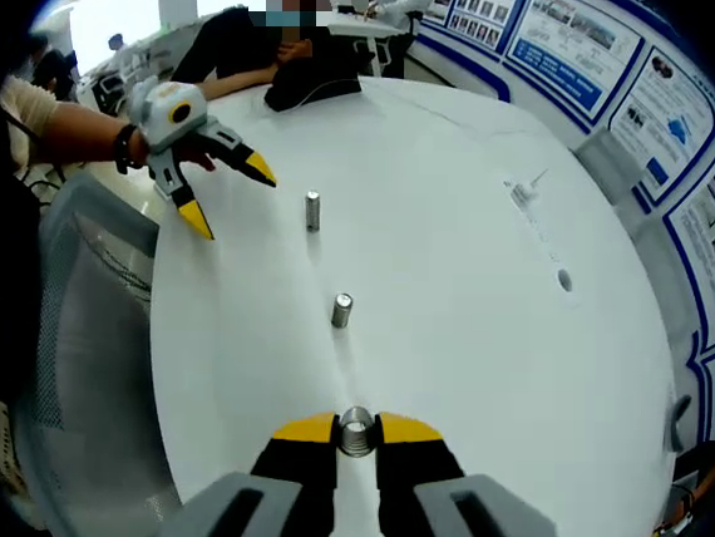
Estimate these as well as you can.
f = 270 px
The distance between the lens and the surface at (496,310) is 29.5 cm.
Comparing the surface at (373,508) and the surface at (230,227), the smaller distance from the camera belongs to the surface at (373,508).
The surface at (430,359) lies at roughly 25.5 cm from the camera.
The camera sees the surface at (419,236) at a depth of 33.2 cm.
The surface at (316,413) has a depth from the camera of 21.5 cm.
In camera coordinates, the surface at (532,124) has a depth of 69.4 cm.
A string stretched from the surface at (430,359) to the surface at (316,413) would measure 12.7 cm.
